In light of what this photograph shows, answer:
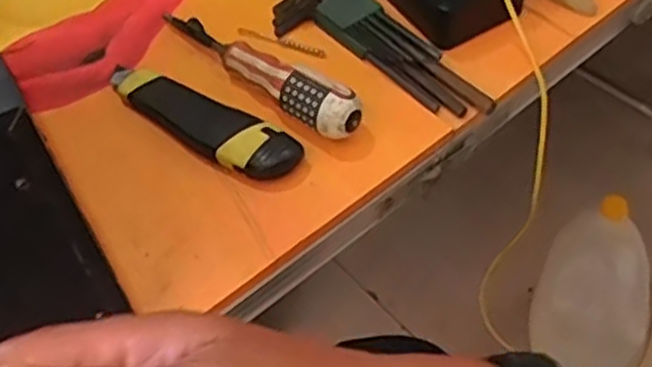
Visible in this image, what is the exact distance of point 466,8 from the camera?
53.5cm

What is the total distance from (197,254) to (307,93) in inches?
4.84

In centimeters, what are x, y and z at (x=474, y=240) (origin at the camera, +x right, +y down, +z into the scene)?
(19.8, 7.6, 99.9)

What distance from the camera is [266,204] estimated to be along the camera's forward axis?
0.47 meters

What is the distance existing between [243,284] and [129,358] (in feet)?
0.67

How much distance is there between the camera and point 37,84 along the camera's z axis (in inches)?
21.73

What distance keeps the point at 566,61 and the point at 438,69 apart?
13.5 centimetres

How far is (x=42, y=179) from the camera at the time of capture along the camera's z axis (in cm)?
54.9

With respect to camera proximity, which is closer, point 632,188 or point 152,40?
point 152,40

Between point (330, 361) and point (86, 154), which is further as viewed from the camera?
point (86, 154)

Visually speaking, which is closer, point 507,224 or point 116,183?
point 116,183

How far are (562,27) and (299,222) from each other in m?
0.24

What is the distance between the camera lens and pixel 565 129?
43.27 inches

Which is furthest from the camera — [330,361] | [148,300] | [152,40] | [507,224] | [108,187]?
[507,224]

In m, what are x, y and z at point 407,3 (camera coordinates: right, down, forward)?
(0.060, -0.133, 0.567)

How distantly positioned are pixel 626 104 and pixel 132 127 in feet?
2.74

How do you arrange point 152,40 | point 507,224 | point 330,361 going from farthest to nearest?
point 507,224 → point 152,40 → point 330,361

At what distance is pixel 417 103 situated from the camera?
0.52 m

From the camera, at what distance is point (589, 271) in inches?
31.23

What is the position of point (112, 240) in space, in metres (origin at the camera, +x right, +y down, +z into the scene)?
(-0.132, 0.035, 0.464)

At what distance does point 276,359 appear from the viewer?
0.23 m

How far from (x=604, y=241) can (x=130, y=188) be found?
0.51 meters

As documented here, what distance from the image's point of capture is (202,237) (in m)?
0.46
